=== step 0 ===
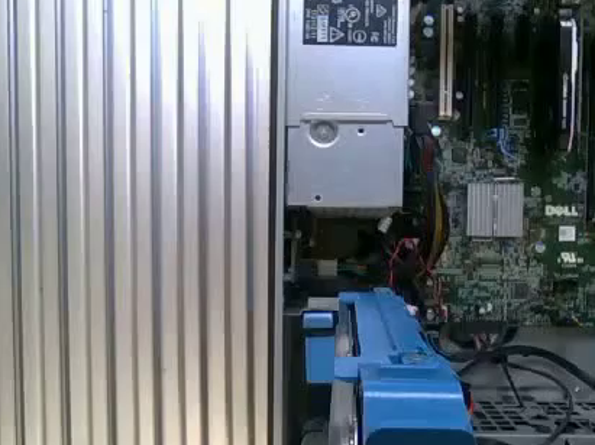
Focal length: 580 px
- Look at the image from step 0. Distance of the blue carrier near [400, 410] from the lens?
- 106 mm from the camera.
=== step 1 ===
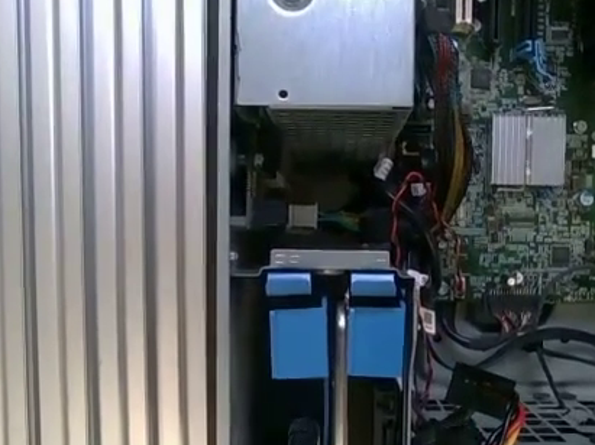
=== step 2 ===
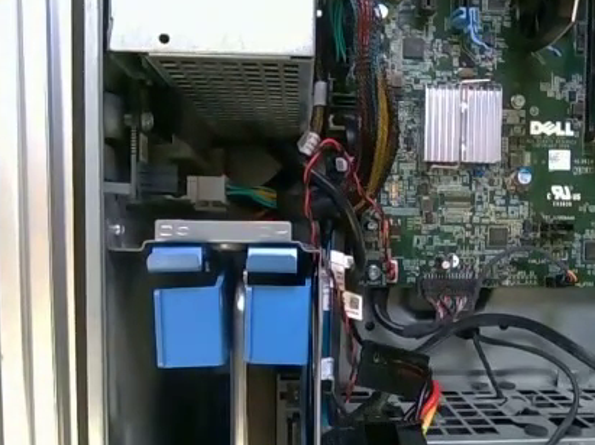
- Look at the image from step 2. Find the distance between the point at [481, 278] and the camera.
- Depth: 319 mm.
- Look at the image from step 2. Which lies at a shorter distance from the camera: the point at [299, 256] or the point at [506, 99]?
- The point at [299, 256] is nearer the lens.
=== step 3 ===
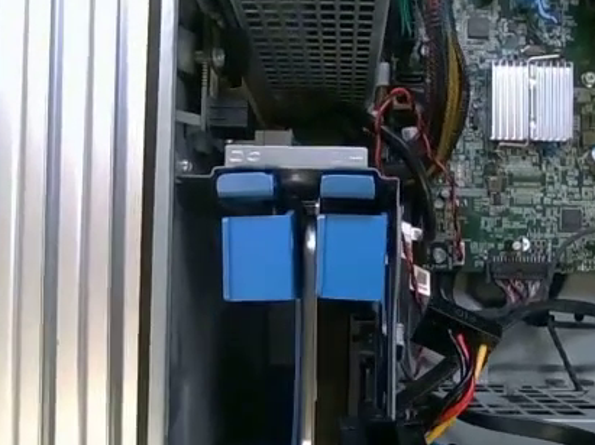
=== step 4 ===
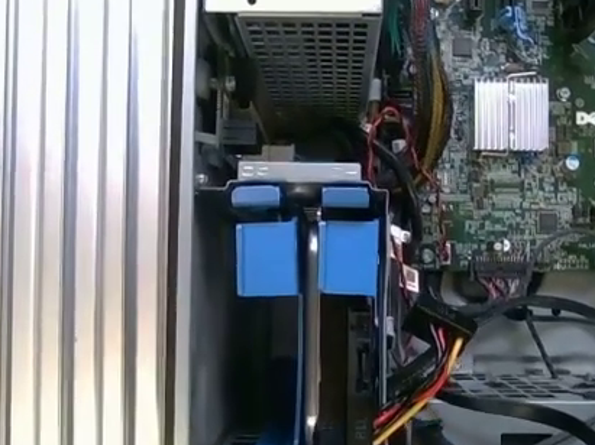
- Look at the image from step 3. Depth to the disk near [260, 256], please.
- The depth is 177 mm.
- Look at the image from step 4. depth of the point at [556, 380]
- Maybe 306 mm.
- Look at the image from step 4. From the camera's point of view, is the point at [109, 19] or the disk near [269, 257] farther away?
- That's the point at [109, 19].
